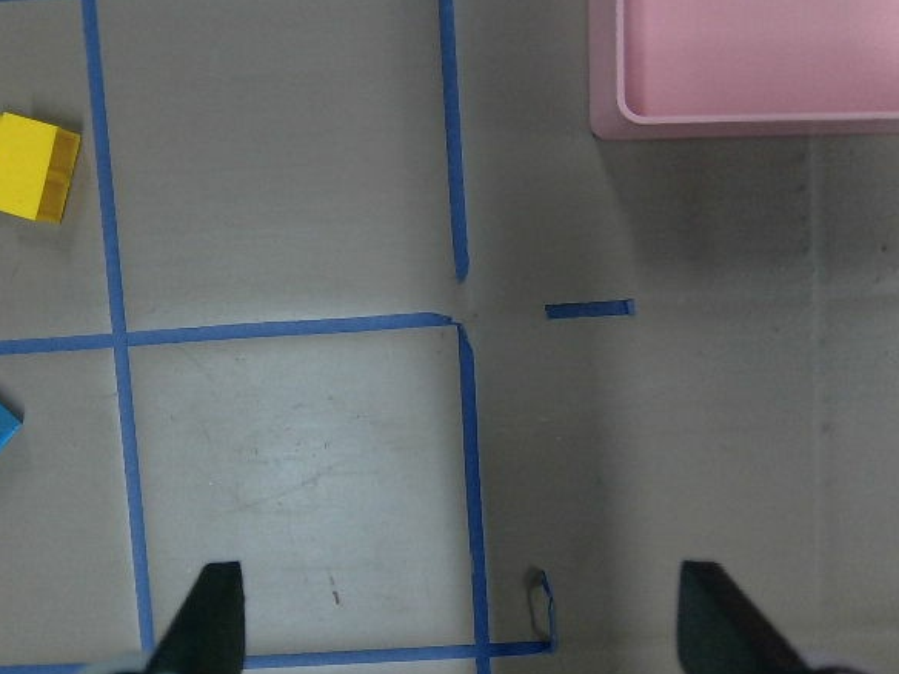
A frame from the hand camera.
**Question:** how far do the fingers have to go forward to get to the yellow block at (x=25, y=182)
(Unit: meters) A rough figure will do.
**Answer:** 0.31 meters

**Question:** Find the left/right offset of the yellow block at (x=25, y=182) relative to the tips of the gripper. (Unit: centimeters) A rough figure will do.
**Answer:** 26 centimeters to the left

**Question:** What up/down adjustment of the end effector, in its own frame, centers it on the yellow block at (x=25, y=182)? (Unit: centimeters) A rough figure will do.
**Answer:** 11 centimeters up

